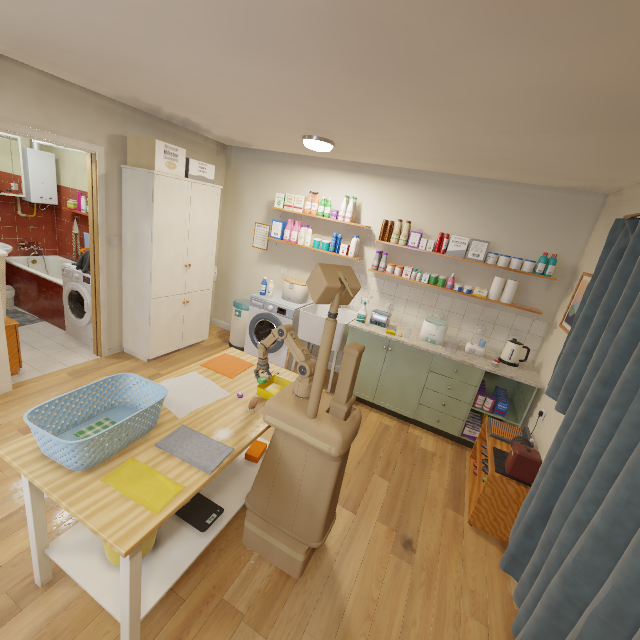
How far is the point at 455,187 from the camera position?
3209 mm

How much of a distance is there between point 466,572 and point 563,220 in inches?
114.86

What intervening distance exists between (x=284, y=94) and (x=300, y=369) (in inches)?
62.65

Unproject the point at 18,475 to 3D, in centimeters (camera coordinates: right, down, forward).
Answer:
(-189.8, 97.9, 203.1)

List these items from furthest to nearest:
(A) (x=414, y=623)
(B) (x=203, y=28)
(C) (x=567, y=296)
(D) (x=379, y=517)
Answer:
(C) (x=567, y=296) > (D) (x=379, y=517) > (A) (x=414, y=623) > (B) (x=203, y=28)

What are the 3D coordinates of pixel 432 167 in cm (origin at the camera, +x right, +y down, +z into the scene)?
(107.5, -145.8, 308.5)

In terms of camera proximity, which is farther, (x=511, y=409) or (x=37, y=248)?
(x=37, y=248)

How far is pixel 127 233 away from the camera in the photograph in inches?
127.93

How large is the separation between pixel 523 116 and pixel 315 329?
2.49 meters

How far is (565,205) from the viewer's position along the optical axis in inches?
113.30

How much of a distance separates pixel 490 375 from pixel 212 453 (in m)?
3.03

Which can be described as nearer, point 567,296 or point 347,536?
point 347,536

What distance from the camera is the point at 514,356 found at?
3.02 meters

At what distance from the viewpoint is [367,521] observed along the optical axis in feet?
7.18

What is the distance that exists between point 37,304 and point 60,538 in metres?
3.60

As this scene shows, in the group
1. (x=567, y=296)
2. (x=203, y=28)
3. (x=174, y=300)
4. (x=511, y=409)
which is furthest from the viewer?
(x=174, y=300)

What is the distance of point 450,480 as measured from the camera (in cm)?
271.1

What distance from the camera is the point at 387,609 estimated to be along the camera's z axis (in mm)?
1709

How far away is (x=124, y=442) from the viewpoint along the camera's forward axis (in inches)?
53.39

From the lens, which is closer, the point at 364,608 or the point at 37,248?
the point at 364,608

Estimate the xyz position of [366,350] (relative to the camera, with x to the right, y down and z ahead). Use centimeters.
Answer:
(48.5, 31.8, 336.5)

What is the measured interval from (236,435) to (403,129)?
210.4 centimetres

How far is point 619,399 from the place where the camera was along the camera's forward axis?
1.32 metres
